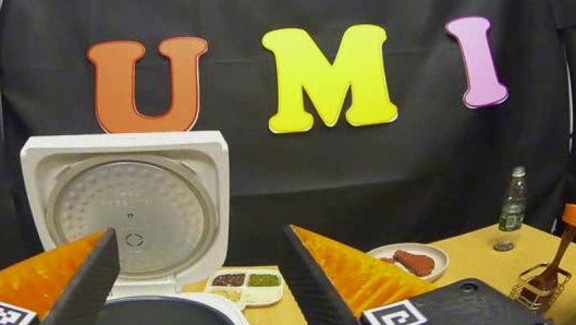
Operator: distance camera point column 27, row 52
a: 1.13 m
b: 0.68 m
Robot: b
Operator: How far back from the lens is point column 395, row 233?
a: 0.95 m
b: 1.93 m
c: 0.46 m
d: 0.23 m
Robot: a
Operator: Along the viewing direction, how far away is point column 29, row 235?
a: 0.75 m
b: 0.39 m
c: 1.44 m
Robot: a
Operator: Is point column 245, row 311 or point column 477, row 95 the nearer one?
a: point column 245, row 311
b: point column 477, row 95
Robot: a
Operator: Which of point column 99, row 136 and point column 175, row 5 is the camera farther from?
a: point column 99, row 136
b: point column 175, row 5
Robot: b
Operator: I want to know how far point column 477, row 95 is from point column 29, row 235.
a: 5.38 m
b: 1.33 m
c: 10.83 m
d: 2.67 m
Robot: b
